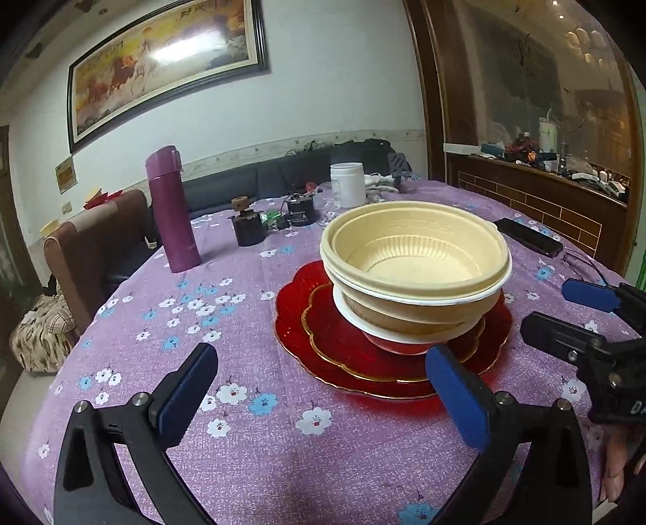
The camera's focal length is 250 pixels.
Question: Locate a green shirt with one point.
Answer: No green shirt in view.

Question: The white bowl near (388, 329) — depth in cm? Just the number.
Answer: 15.9

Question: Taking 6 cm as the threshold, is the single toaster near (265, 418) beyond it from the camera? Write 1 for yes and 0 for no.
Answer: Single toaster not visible.

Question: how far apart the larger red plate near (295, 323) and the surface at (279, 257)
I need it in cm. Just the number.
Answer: 20.6

